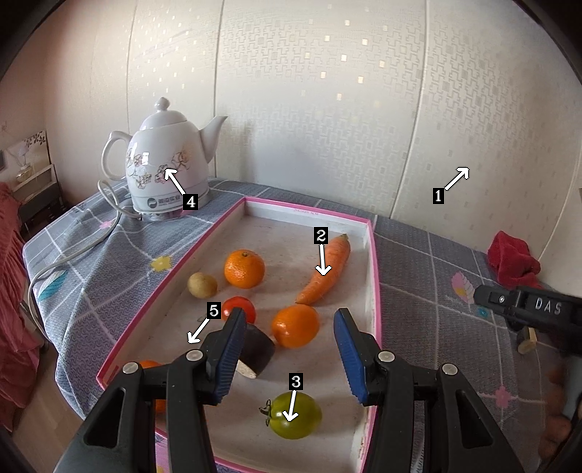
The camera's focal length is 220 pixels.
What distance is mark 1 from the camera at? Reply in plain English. About 270 mm.
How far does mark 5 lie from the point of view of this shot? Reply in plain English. It's 166 mm away.
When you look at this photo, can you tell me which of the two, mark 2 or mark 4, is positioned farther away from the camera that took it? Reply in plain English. Looks like mark 4.
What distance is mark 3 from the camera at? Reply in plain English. Close to 103 mm.
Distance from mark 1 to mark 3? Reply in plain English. I get 419 mm.
